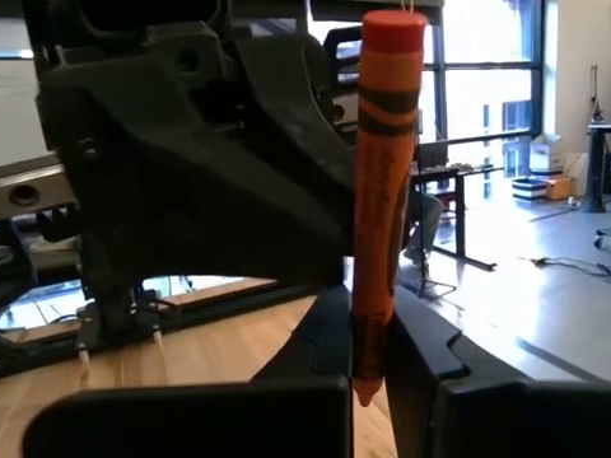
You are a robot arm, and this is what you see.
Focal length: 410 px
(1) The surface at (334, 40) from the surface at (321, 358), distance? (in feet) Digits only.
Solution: 0.4
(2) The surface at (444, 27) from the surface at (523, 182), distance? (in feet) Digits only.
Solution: 6.9
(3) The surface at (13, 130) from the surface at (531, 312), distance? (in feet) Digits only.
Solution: 11.4
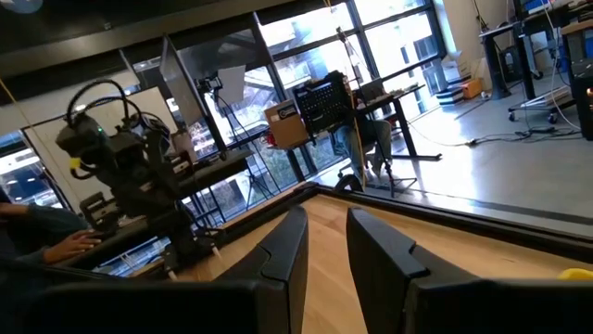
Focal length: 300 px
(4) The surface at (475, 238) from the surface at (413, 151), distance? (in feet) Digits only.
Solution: 10.5
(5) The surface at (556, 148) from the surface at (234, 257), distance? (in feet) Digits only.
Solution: 9.1
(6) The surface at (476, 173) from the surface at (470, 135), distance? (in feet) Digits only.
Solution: 3.5
